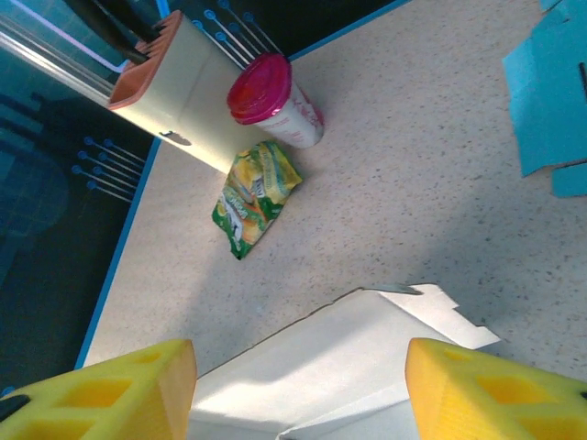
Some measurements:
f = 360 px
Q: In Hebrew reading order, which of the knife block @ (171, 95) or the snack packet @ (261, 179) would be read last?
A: The knife block
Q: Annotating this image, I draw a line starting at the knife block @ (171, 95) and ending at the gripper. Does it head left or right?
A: Right
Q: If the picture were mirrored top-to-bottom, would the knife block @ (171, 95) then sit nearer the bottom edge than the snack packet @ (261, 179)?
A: Yes
